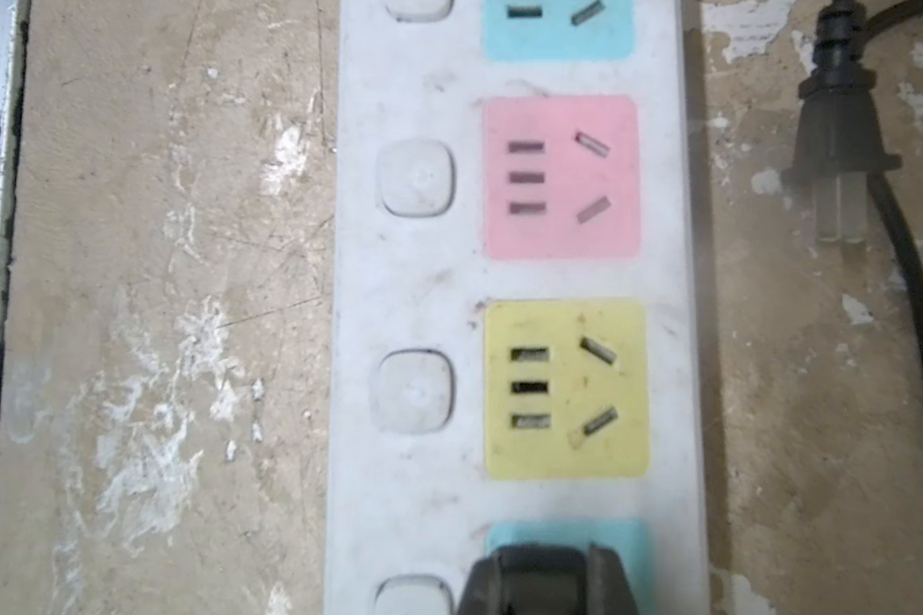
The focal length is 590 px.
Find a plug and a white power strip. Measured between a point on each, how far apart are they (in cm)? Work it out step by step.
Plug: at (840, 153), depth ≈ 13.5 cm
White power strip: at (512, 404), depth ≈ 12.2 cm
Offset in the image plane ≈ 9.0 cm
Depth offset = 13.5 − 12.2 = 1.3 cm
Total distance = √(offset in the image plane² + depth offset²) = √(9.0² + 1.3²) = 9.1 cm
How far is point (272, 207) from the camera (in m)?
0.157
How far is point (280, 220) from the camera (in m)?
0.157
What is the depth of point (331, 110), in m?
0.161
